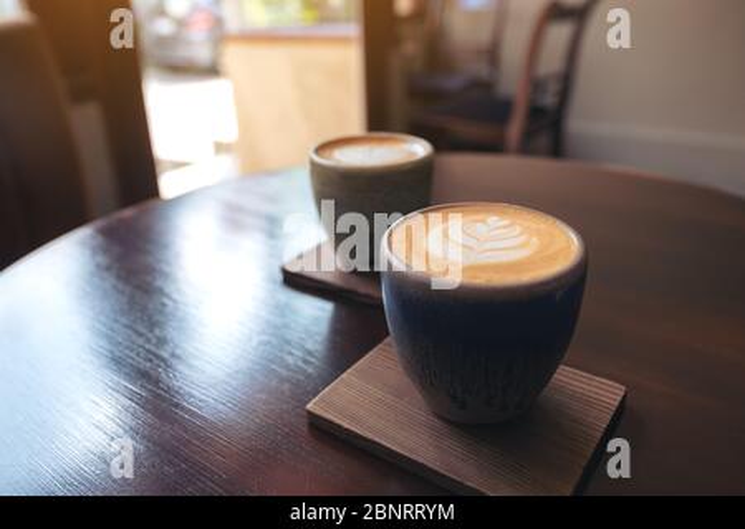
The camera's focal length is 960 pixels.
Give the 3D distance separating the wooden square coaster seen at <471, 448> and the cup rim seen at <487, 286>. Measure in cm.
7.7 centimeters
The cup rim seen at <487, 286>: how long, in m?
0.081 meters
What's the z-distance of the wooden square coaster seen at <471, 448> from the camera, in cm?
40.8 centimeters
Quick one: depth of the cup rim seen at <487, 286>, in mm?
375 millimeters
